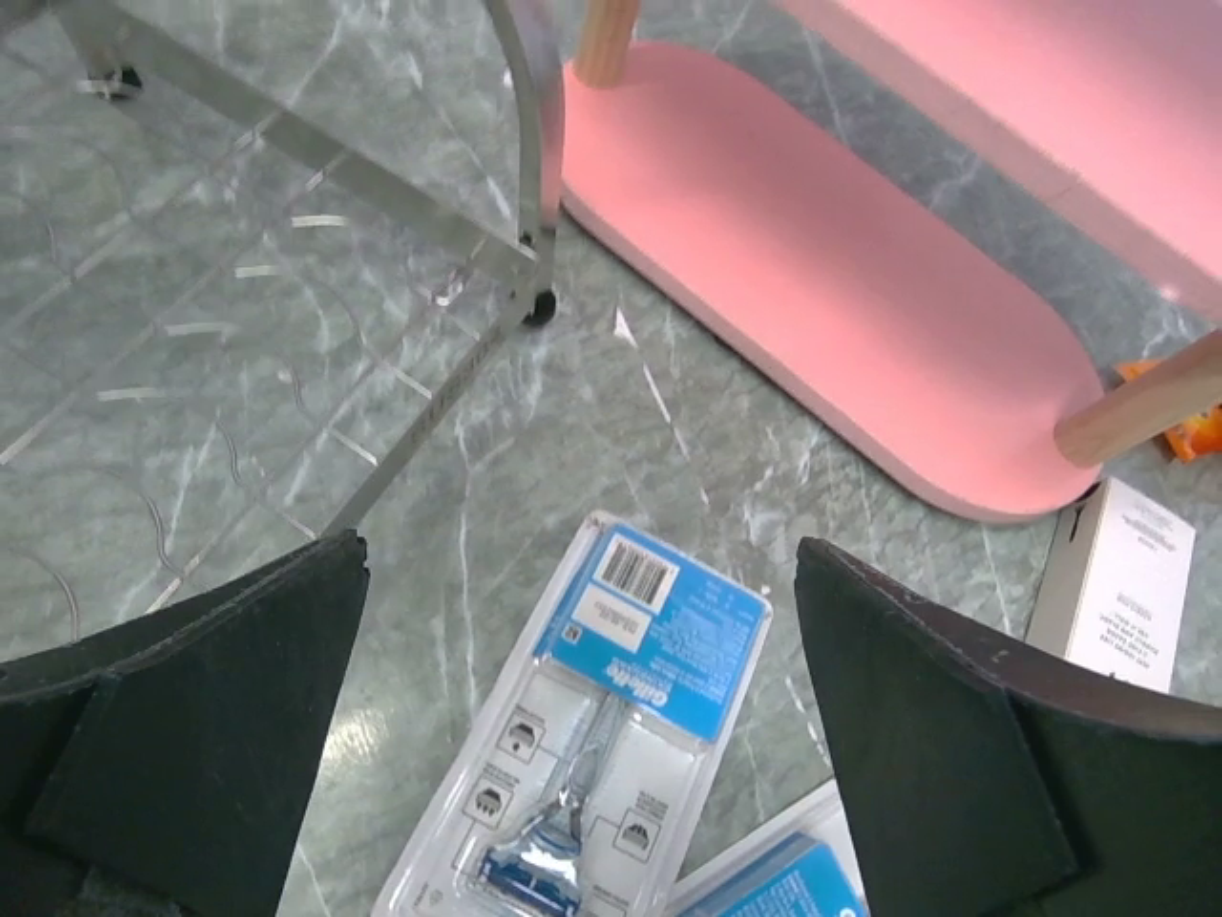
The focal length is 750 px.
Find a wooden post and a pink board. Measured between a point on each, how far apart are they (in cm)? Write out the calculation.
Wooden post: pixel (1180, 386), depth ≈ 34.7 cm
Pink board: pixel (821, 272), depth ≈ 43.6 cm
Offset across the image ≈ 16.3 cm
Depth offset = 43.6 - 34.7 = 8.9 cm
Total distance = √(offset across the image² + depth offset²) = √(16.3² + 8.9²) = 18.6 cm
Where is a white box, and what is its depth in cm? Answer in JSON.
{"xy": [1110, 606], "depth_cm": 37.7}
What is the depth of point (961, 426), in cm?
41.4
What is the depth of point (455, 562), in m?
0.34
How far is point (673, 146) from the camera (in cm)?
44.8
